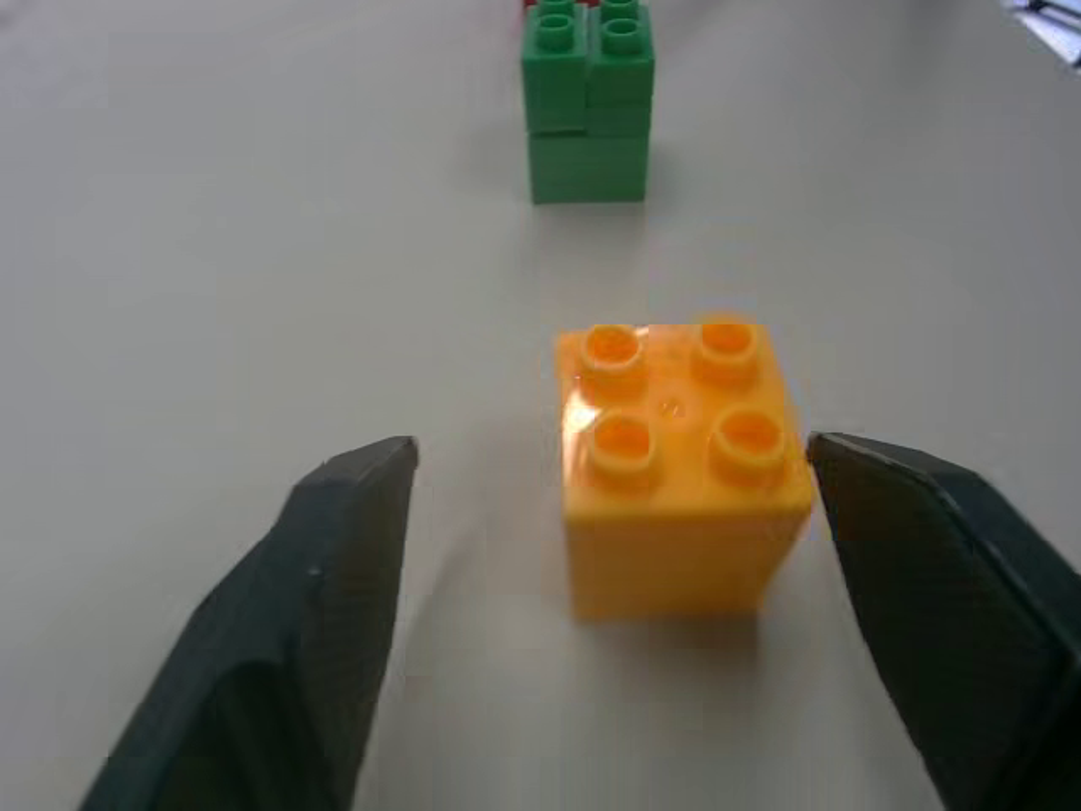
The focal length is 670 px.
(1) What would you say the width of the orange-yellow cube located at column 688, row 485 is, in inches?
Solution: About 1.2 inches, judging by the image.
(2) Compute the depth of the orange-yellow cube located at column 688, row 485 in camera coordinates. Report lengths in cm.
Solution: Maybe 8.2 centimetres.
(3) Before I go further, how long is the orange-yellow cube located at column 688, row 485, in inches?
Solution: Approximately 1.7 inches.
